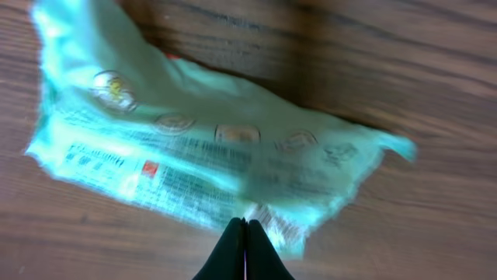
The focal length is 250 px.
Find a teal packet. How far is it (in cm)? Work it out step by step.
Position in the image: (163, 132)
Edge pixels: (41, 69), (339, 209)
Apparent size = sqrt((339 - 41)^2 + (209 - 69)^2) = 329 px
Real size ≈ 14.7 cm
Distance = focal length * real size / apparent size = 250 * 14.7 / 329 = 11.2 cm
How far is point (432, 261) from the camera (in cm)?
12.9
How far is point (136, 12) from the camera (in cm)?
9.1
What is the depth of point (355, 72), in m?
0.091
